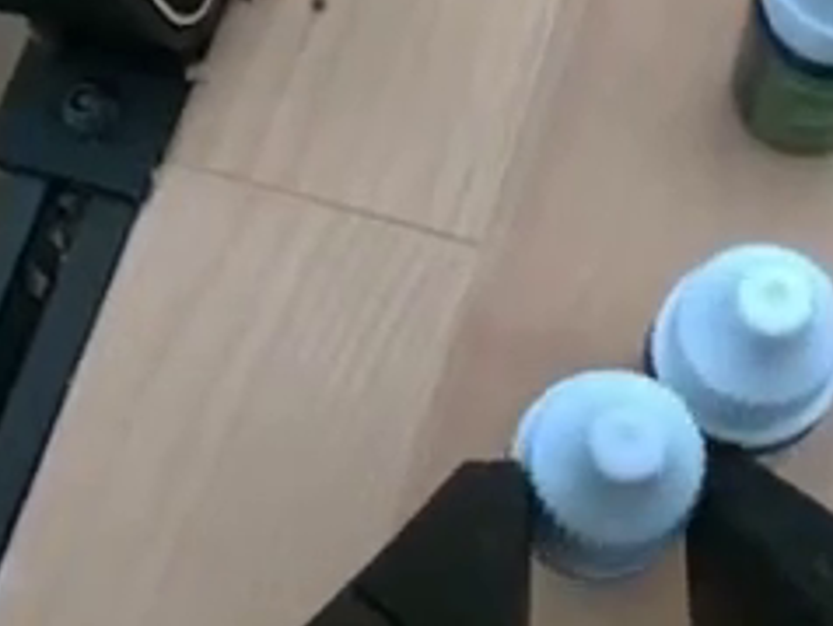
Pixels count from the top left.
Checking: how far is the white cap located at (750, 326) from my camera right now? From the lens, the white cap located at (750, 326) is about 9 cm away.
